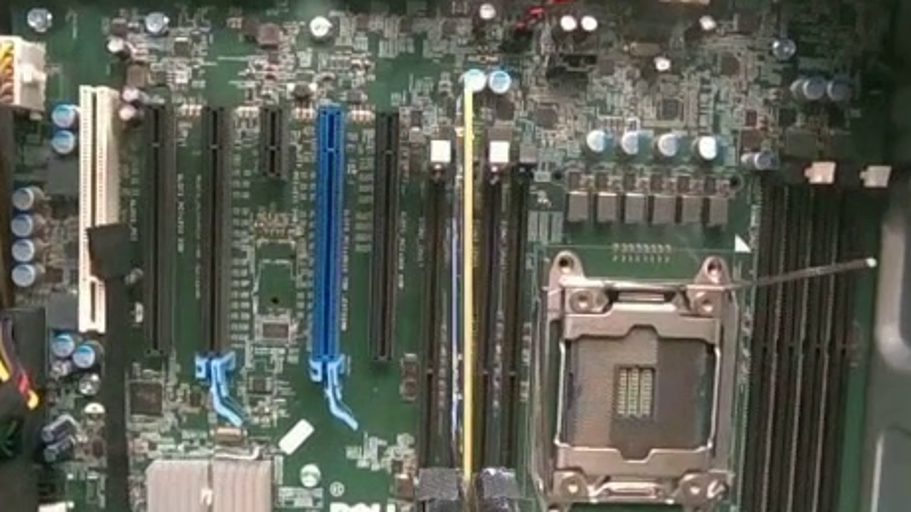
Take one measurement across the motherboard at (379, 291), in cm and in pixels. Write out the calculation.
Physical size ≈ 31.9 cm
Edges: (24, 301), (874, 279)
Apparent size = √((874 - 24)² + (301 - 279)²) = 850 px
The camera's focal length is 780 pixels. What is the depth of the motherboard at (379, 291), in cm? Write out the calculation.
Depth = focal length · physical size / apparent size = 780 · 31.9 / 850 = 29.3 cm
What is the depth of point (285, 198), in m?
0.286
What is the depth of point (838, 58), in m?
0.289
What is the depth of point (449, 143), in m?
0.269
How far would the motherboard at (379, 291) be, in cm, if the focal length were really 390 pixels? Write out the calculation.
Depth = focal length · physical size / apparent size = 390 · 31.9 / 850 = 14.6 cm
